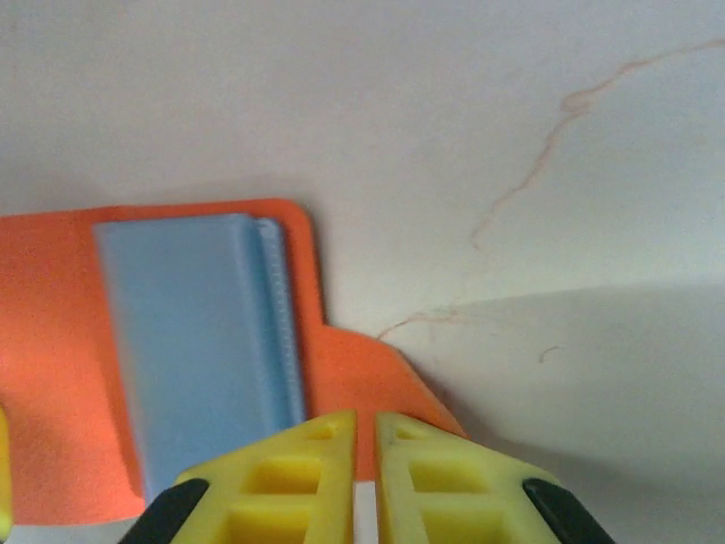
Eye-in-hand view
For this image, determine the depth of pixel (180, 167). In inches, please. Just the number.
4.7
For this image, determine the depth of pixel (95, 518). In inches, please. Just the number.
6.0
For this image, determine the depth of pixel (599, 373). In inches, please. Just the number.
3.2
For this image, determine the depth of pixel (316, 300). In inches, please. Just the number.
4.0
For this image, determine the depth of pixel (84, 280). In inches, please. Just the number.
5.2
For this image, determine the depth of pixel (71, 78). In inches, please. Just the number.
5.2
